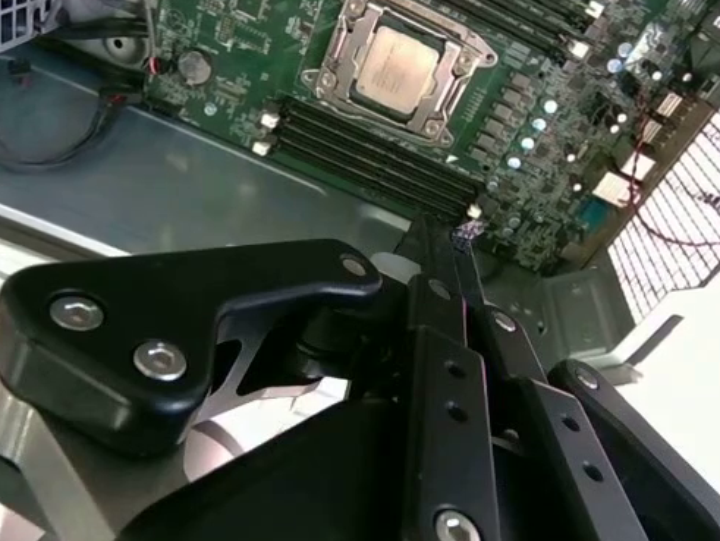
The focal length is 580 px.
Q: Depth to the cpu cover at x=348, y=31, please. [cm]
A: 34.0 centimetres
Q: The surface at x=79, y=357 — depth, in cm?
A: 7.0 centimetres
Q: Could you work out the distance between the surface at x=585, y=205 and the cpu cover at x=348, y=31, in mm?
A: 190 millimetres
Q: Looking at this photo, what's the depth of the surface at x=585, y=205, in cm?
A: 38.4 centimetres
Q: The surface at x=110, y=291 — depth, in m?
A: 0.081 metres
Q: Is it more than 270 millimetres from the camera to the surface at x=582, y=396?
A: no
